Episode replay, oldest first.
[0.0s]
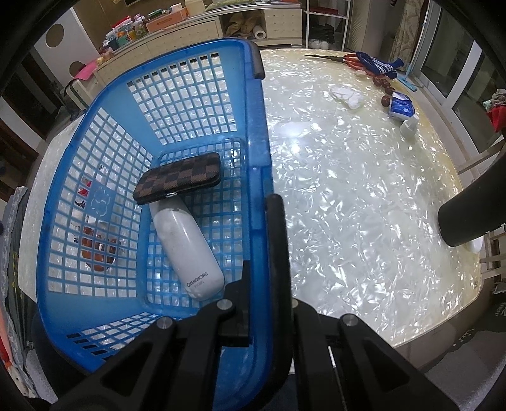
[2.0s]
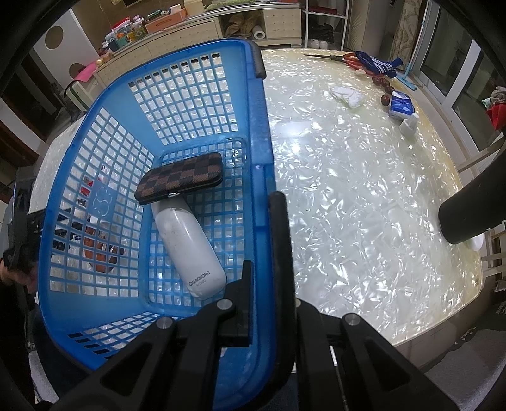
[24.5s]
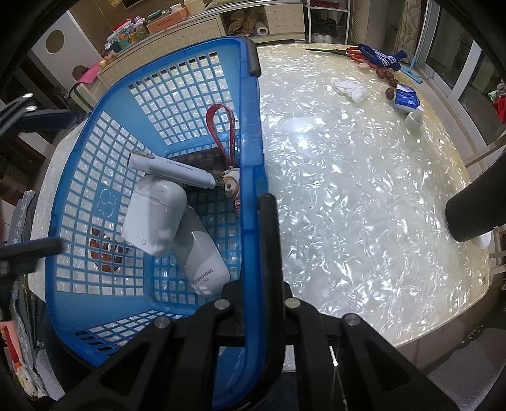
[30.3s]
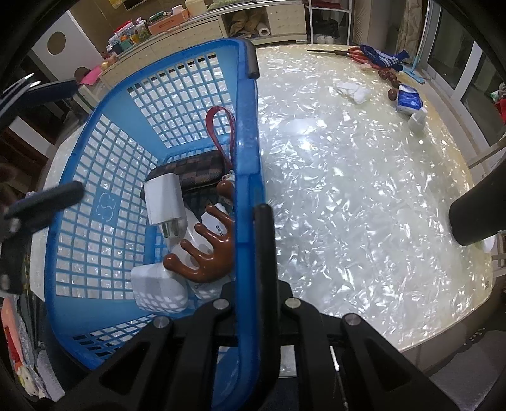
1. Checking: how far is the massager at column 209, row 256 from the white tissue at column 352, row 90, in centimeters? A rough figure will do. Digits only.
31
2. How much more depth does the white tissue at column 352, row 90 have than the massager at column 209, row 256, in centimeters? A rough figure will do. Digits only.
7
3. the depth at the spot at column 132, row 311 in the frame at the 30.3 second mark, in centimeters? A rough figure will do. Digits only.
15
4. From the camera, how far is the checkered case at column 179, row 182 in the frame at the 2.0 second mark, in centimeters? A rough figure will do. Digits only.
18
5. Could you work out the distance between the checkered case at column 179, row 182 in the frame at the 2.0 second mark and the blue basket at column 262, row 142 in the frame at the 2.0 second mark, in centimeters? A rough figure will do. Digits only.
12
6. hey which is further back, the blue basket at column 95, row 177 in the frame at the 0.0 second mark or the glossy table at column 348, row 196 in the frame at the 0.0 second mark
glossy table
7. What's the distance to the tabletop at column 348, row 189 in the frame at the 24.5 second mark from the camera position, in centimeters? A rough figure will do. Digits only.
20
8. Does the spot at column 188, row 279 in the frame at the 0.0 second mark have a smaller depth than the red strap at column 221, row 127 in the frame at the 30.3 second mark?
yes
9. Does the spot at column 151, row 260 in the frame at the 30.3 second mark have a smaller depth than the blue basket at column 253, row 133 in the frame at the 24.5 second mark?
no
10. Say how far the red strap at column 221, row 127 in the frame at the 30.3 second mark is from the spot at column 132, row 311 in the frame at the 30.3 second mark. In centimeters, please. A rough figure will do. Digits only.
24
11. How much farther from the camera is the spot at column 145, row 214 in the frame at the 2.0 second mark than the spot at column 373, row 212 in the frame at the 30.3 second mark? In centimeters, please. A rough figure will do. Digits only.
3
